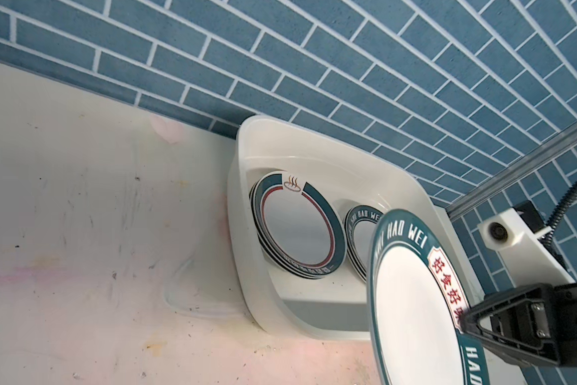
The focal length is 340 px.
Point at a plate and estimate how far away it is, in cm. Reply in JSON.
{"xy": [296, 219], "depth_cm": 56.2}
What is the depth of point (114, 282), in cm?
36.7
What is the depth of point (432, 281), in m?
0.286
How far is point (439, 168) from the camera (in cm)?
83.7
